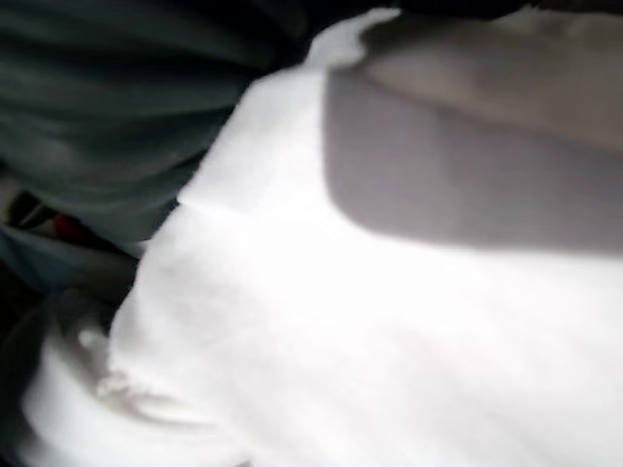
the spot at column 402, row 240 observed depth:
6.3 cm.
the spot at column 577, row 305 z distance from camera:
5.6 cm.
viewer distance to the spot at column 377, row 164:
6.3 cm.
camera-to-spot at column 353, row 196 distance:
6.4 cm.
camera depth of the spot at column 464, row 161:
6.1 cm.
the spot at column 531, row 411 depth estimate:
6.5 cm.
